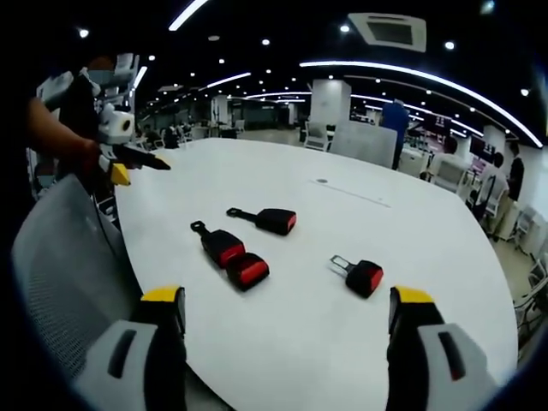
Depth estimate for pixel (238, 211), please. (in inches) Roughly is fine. 16
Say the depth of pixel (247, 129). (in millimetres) 5984
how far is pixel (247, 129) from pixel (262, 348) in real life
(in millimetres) 6680
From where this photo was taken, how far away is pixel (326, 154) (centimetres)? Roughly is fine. 111
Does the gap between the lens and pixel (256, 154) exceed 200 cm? no
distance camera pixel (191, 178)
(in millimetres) 608
